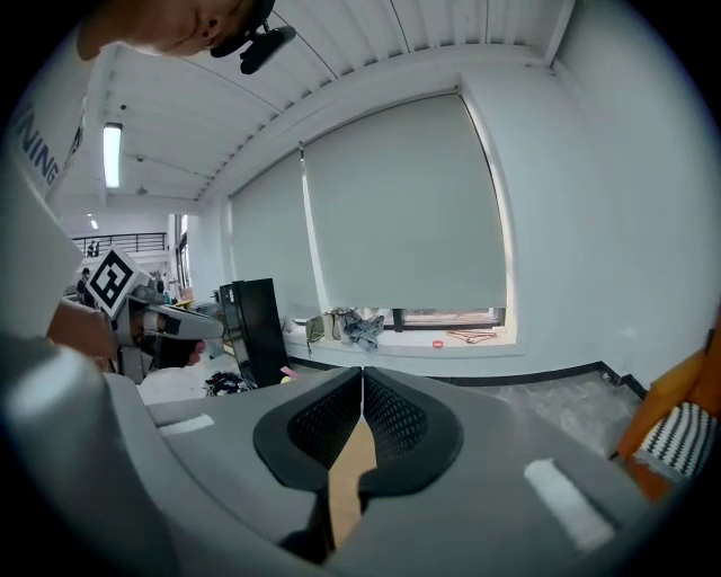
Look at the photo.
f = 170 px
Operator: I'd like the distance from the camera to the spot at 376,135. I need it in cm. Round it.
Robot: 128 centimetres from the camera.
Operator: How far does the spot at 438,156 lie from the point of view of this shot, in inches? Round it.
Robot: That's 44 inches.
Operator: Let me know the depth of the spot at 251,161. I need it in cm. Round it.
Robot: It's roughly 177 centimetres from the lens.
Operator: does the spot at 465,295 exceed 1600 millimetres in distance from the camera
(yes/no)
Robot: no
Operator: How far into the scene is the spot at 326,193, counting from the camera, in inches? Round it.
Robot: Approximately 63 inches.
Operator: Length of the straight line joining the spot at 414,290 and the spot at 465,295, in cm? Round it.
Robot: I'd say 41 centimetres.
